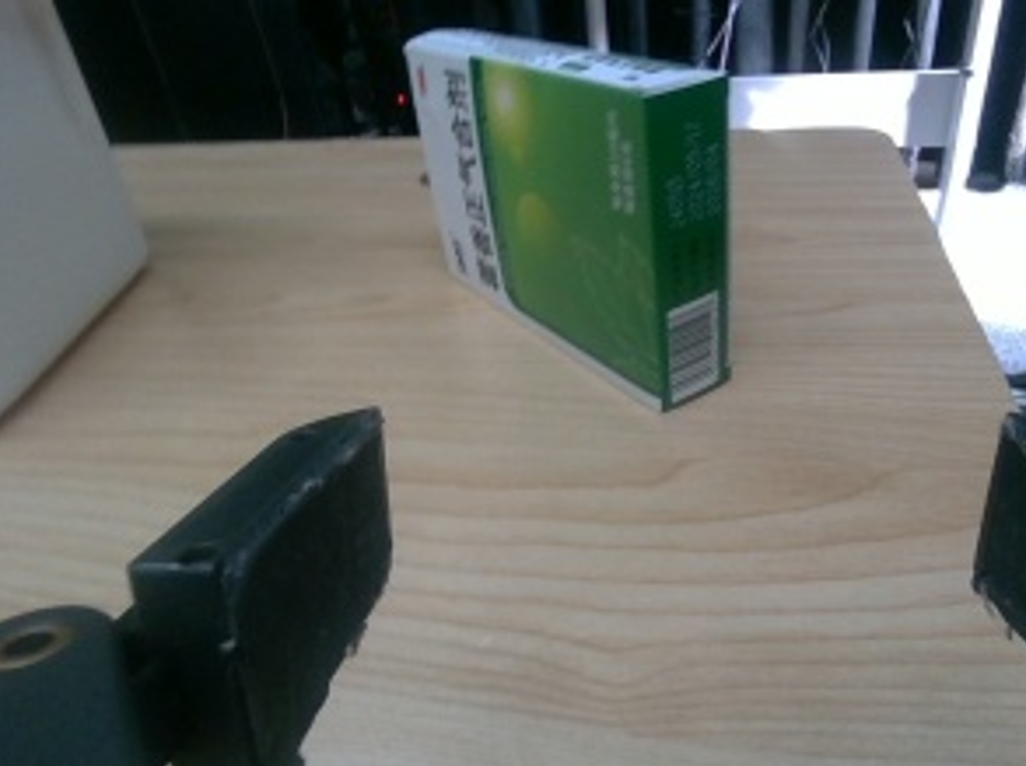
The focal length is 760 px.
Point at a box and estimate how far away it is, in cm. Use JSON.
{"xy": [576, 134], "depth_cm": 20.6}
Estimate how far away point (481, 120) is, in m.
0.244
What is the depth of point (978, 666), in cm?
14.9
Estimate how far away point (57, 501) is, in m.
0.213
